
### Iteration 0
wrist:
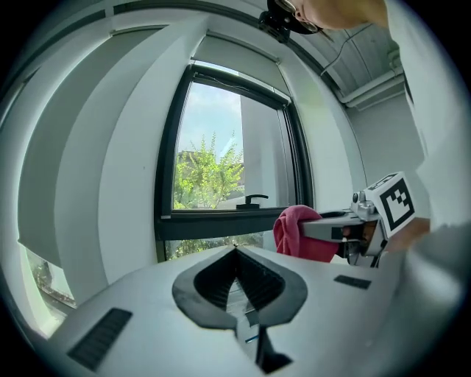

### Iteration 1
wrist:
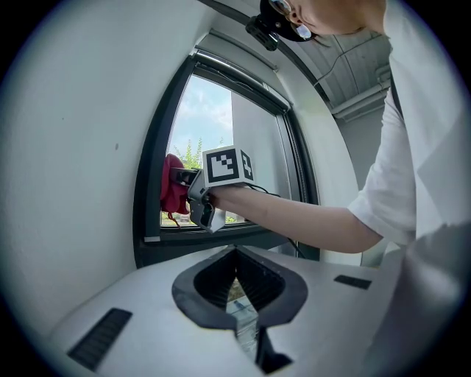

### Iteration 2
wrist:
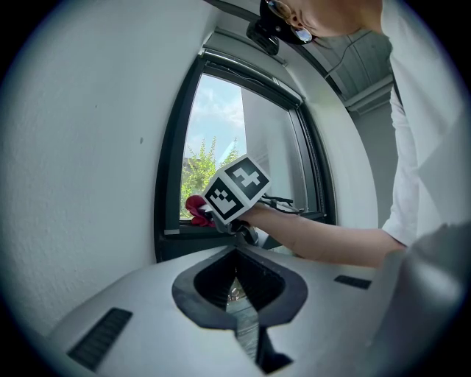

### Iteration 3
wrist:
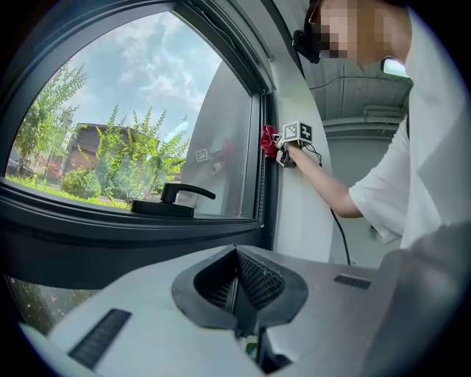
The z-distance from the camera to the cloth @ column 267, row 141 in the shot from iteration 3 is 0.44 metres.
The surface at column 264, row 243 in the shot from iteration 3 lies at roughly 0.42 metres from the camera.
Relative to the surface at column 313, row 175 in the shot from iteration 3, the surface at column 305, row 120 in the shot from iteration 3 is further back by 0.13 metres.
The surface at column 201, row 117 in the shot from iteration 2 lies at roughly 0.40 metres from the camera.
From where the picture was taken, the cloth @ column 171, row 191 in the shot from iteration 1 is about 0.23 metres away.
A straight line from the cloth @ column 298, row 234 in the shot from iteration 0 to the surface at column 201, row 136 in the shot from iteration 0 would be 0.55 metres long.
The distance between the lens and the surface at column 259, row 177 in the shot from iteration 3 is 0.45 metres.
